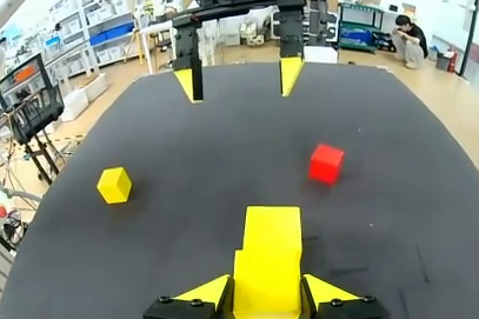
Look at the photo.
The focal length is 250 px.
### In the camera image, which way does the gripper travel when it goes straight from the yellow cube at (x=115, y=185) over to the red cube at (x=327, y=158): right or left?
right

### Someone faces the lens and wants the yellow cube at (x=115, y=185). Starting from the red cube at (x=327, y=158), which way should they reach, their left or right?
right

